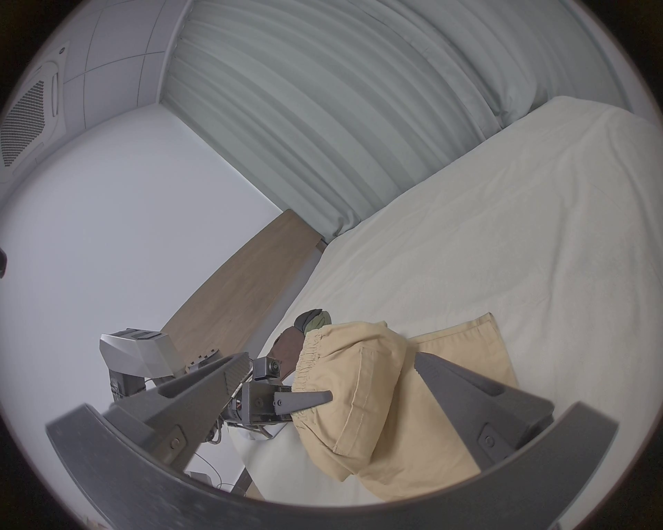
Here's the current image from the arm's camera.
how much behind the point at (461, 253) is the point at (374, 208) -> approx. 88.7 cm
Give me the depth of the point at (376, 177). -> approx. 107.4 cm
how far away is the point at (280, 228) from the camera in this shot -> approx. 135.0 cm
